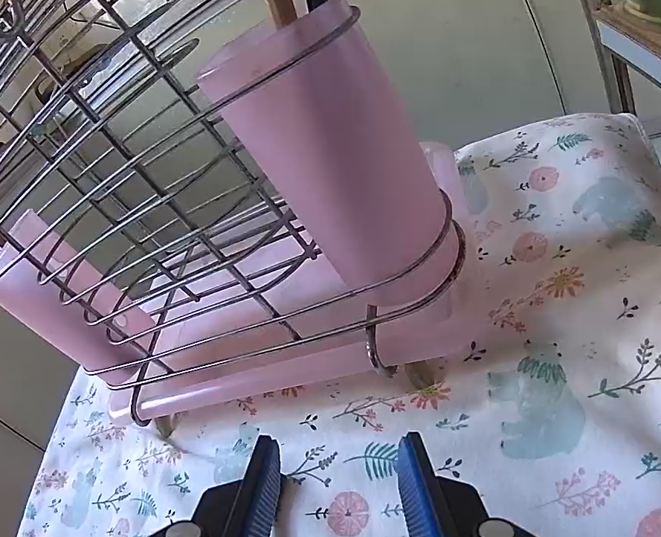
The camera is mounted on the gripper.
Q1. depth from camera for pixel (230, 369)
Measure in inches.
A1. 9.8

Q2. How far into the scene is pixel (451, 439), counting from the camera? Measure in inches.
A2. 7.4

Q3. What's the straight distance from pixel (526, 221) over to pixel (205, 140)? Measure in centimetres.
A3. 101.4

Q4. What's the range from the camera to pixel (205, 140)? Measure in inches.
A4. 44.1

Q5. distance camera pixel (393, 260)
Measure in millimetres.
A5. 187

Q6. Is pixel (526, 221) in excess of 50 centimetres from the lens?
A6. no

